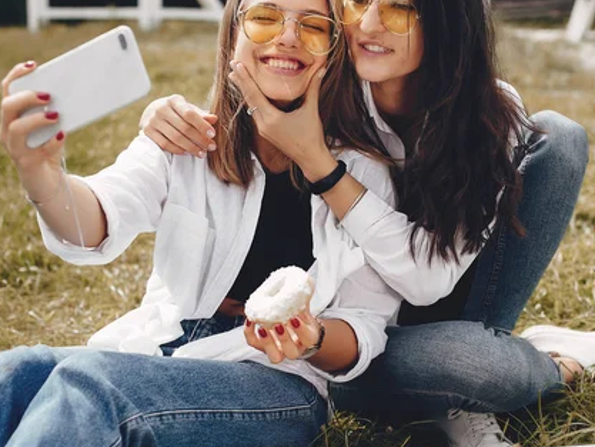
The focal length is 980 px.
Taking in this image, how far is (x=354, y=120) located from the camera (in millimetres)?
2095

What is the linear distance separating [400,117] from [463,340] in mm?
512

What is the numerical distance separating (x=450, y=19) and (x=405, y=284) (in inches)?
22.5

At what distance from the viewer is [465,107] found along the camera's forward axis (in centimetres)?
210

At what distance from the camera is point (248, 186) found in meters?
2.06

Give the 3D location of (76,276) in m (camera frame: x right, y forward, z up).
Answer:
(-0.75, 3.34, -0.18)

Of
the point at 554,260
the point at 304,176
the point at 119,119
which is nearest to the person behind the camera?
the point at 304,176

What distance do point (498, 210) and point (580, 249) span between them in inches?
49.5

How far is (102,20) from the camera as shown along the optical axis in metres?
12.6

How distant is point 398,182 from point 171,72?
14.8 ft

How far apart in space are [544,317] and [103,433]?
5.31 ft

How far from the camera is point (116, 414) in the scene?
171 centimetres

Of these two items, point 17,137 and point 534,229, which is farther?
point 534,229

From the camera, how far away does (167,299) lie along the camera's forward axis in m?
2.10

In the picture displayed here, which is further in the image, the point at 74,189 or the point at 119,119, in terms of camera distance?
the point at 119,119

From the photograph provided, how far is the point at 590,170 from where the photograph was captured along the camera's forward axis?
4133 millimetres

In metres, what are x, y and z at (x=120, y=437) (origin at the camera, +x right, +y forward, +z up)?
(-0.31, 1.71, -0.37)

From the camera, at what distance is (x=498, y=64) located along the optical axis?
2.23 m

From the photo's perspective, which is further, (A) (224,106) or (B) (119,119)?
(B) (119,119)

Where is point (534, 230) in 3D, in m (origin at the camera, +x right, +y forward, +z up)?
(0.56, 2.31, -0.02)

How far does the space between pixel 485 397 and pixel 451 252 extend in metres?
0.32

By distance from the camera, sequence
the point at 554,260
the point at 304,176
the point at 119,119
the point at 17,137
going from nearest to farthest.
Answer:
the point at 17,137
the point at 304,176
the point at 554,260
the point at 119,119

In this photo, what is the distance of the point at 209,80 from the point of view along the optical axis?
611cm
